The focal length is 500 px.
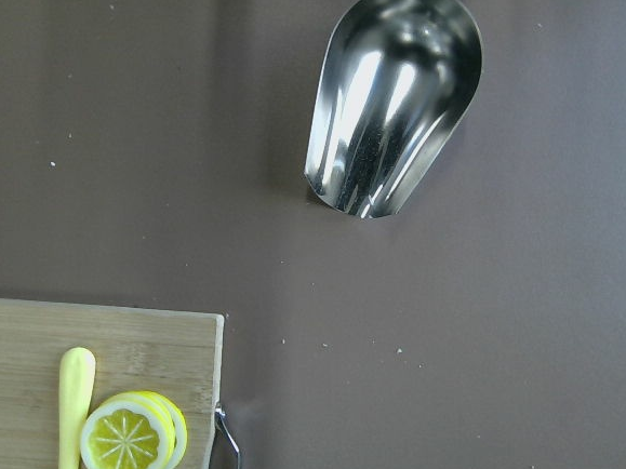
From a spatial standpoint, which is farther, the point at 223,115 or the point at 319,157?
the point at 223,115

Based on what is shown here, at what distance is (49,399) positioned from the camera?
0.341 metres

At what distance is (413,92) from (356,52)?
45 millimetres

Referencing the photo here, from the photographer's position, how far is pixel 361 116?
32.7 centimetres

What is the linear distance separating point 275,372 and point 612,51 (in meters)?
0.324

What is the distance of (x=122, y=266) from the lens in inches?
14.05

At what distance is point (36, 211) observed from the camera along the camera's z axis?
36.1 cm

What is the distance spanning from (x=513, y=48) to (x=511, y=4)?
30 millimetres

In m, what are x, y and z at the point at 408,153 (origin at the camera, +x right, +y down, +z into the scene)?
(0.062, -0.052, 0.322)

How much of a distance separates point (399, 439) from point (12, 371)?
0.881 ft

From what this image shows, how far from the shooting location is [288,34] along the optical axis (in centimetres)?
35.4

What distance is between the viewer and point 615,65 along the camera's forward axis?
1.120 ft

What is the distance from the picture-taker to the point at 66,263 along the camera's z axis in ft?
1.177

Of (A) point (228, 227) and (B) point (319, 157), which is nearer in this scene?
(B) point (319, 157)

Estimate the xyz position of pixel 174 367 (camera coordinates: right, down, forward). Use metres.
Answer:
(-0.093, 0.090, 0.337)

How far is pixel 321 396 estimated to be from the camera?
0.349m

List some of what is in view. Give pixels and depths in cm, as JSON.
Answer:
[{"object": "metal scoop", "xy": [395, 110], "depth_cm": 32.6}]

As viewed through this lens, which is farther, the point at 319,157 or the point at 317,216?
the point at 317,216
